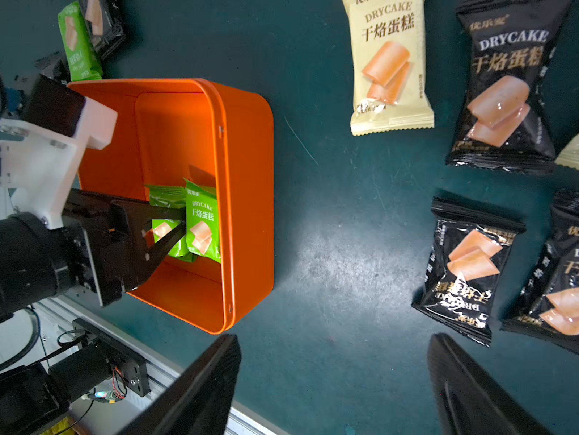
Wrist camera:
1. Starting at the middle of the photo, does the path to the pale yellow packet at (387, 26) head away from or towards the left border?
Away from
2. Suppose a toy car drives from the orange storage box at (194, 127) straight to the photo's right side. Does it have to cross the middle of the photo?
Yes
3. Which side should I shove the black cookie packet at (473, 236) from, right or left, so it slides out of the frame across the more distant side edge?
Right
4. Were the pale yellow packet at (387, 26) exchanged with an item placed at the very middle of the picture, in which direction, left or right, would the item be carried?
Right
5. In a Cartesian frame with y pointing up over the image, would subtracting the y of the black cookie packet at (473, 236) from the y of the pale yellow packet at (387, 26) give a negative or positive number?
Positive
